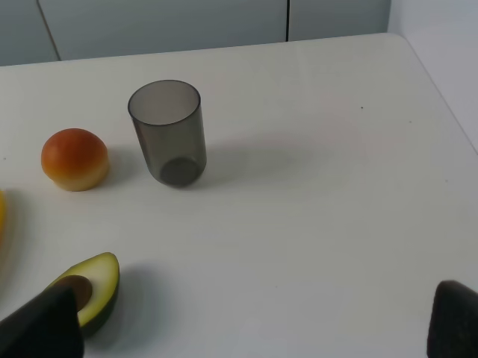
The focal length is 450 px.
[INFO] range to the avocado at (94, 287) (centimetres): 37.1
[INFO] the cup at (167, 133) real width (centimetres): 6.4
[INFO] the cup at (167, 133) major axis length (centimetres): 11.0
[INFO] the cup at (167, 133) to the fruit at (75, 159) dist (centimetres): 11.3
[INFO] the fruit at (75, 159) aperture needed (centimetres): 6.7
